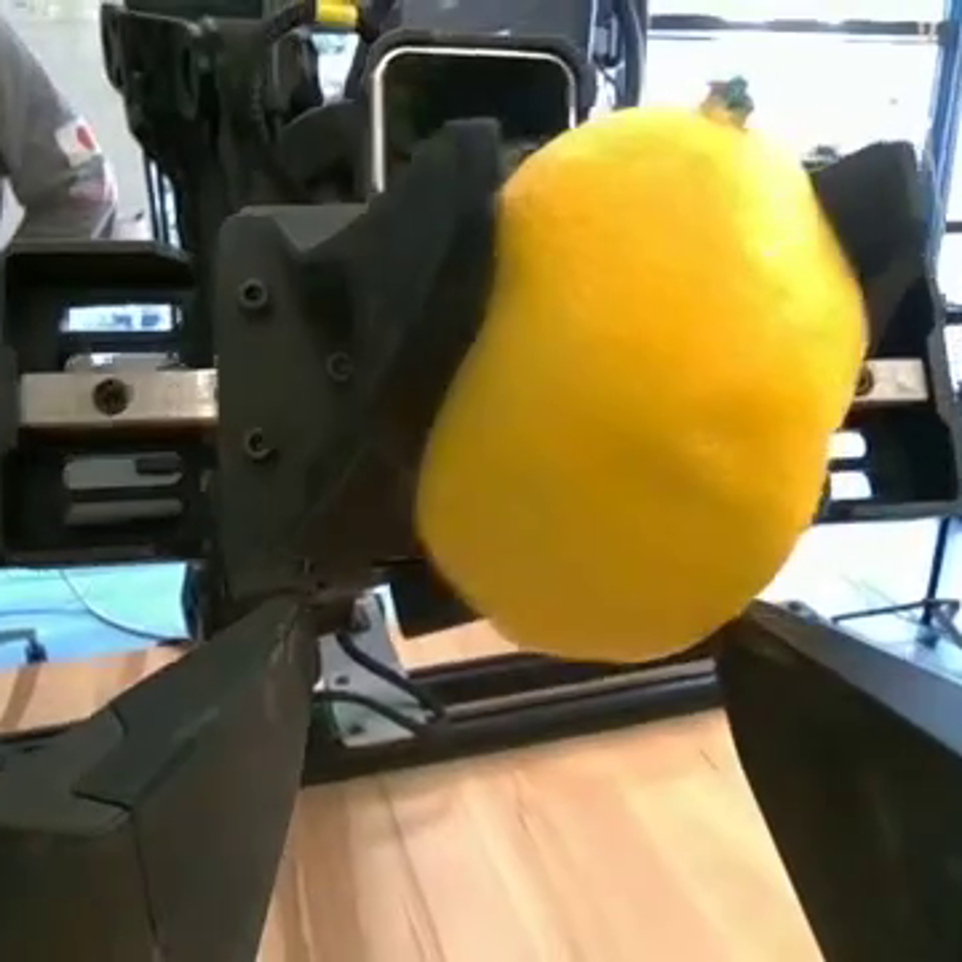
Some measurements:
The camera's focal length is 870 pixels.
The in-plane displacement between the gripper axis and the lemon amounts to 0.8 cm to the right and 3.7 cm up.
